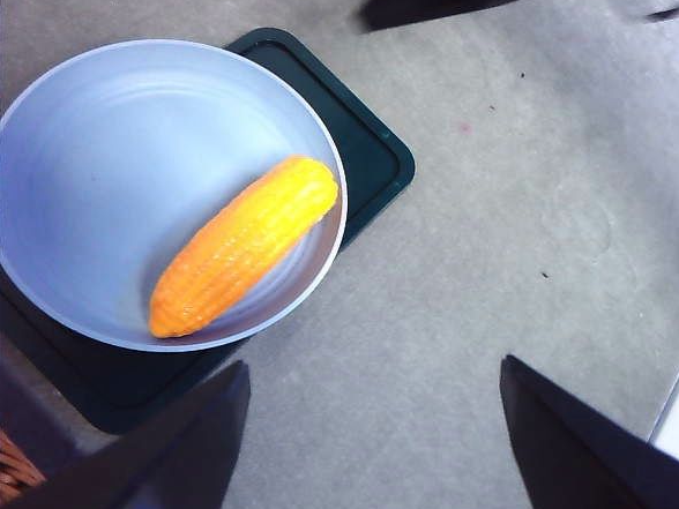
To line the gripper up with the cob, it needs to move 7.5 centimetres to the left.
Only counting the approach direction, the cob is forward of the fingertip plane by 16.9 centimetres.
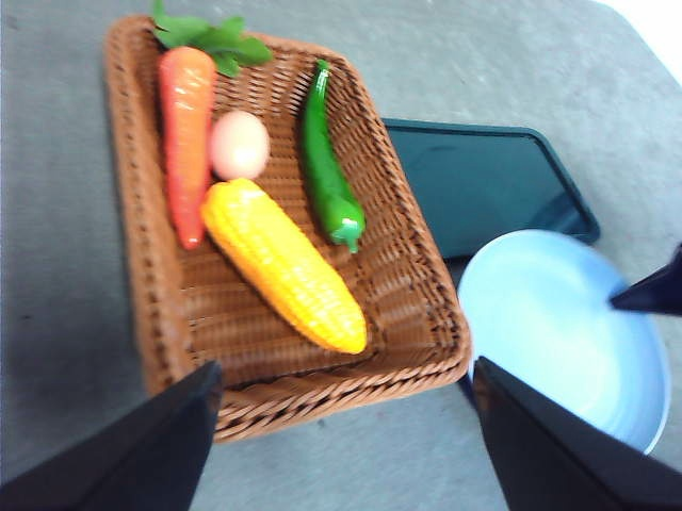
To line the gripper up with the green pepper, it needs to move 1.9 centimetres to the left.
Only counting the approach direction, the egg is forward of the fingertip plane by 24.3 centimetres.
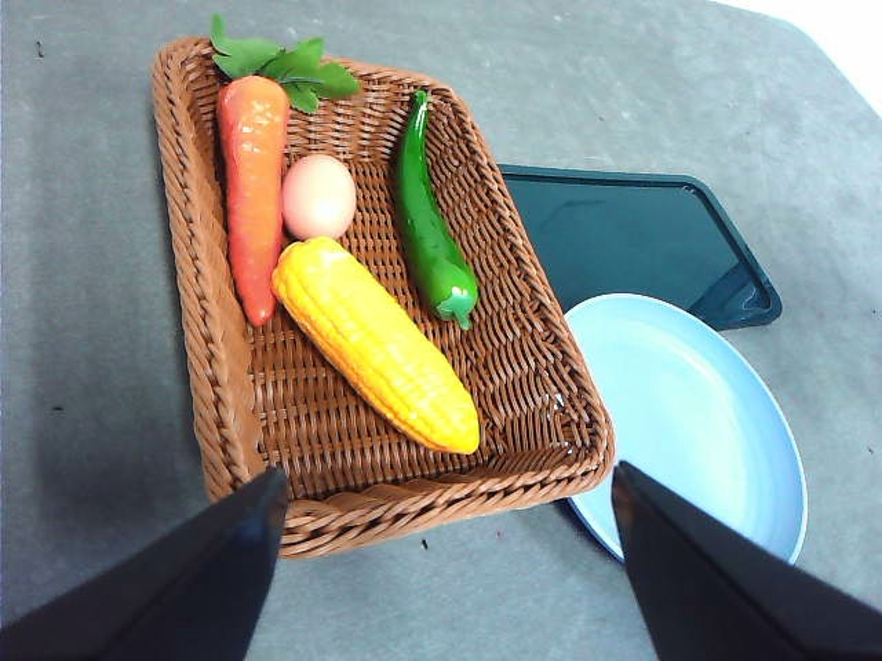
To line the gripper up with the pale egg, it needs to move 7.6 centimetres to the left.
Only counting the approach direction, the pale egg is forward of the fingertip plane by 25.4 centimetres.
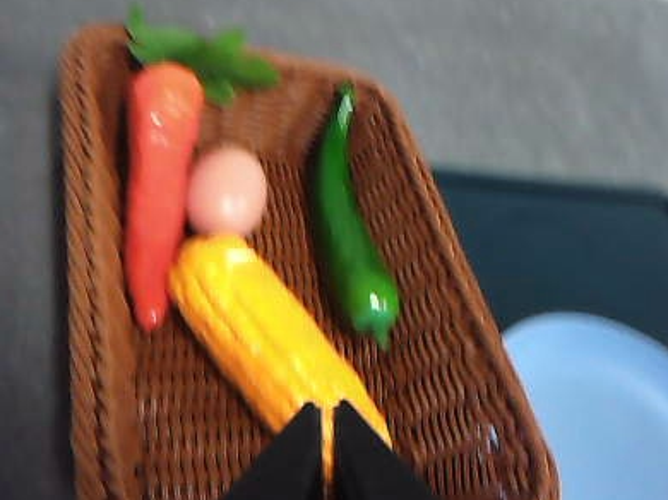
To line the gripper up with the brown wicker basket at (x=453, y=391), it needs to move 5.9 centimetres to the right.
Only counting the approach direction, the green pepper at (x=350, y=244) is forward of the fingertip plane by 28.2 centimetres.
